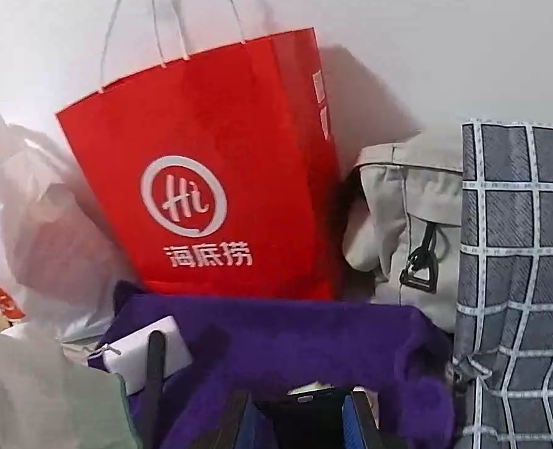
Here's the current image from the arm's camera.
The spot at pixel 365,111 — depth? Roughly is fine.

38 cm or so.

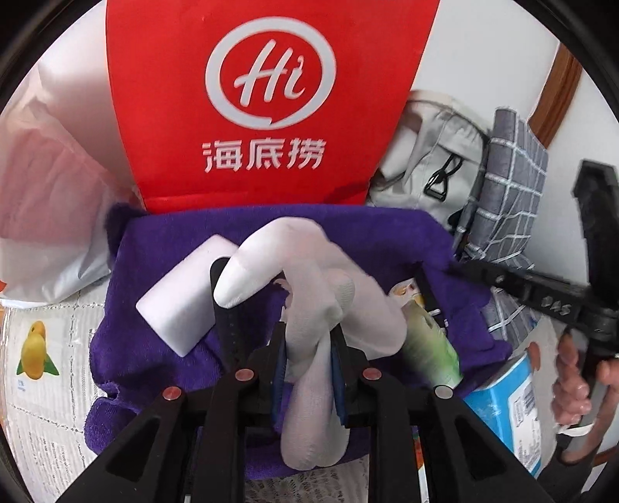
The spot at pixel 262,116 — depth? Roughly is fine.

14 cm or so.

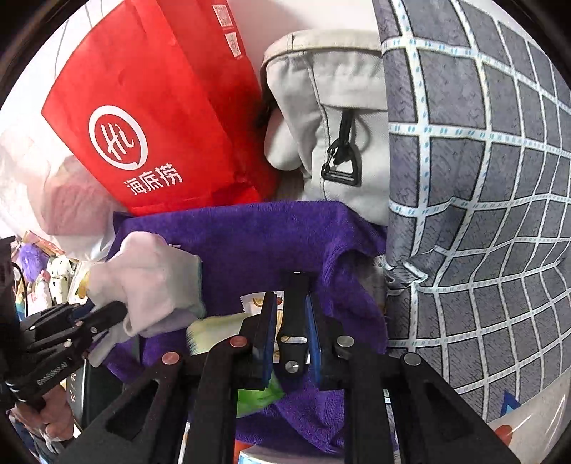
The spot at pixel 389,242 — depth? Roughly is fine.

13 cm or so.

